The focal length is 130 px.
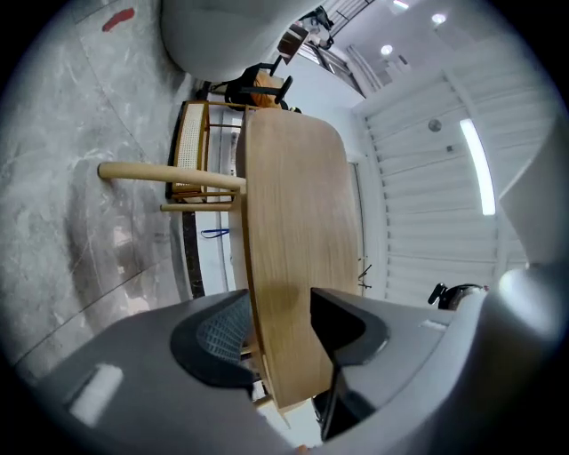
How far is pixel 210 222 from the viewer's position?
0.994 meters

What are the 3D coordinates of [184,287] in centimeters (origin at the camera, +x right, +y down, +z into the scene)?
(-65.0, 41.6, 72.9)

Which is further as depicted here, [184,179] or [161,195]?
[161,195]

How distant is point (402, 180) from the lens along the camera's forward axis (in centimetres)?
182.1

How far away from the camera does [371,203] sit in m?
2.179

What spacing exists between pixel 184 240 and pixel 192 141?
0.704 metres

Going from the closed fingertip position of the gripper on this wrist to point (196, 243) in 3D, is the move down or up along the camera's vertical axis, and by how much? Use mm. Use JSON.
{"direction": "down", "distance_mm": 88}

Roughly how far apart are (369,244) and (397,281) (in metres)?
0.935

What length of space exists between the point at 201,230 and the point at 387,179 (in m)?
2.950

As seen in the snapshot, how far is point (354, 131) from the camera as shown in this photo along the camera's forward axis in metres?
2.051

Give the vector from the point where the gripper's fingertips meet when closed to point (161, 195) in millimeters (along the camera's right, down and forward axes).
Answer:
(-594, -198, 403)

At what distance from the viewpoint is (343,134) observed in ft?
6.129

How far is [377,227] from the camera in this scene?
83.12 inches

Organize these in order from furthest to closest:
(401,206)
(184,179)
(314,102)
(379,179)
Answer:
(379,179) → (401,206) → (314,102) → (184,179)

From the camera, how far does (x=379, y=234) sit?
6.868 feet

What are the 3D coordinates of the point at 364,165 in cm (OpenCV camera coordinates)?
(155.8, -112.3, 219.5)

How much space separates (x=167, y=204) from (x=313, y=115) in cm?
205.0

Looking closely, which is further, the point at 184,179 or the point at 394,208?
the point at 394,208

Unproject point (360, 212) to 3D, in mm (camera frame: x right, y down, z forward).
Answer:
(1442, -224, 2283)

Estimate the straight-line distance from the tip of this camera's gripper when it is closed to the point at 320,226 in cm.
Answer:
6.5

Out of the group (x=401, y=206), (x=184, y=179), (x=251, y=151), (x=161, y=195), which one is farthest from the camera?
(x=401, y=206)

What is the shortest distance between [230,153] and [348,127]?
2.170m

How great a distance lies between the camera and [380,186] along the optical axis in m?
2.124

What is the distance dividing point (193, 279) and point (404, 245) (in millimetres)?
3027

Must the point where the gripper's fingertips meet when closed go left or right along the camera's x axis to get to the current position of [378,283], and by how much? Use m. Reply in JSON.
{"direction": "right", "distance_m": 1.794}

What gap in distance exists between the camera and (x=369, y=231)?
2234 mm

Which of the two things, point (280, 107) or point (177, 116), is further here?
point (280, 107)
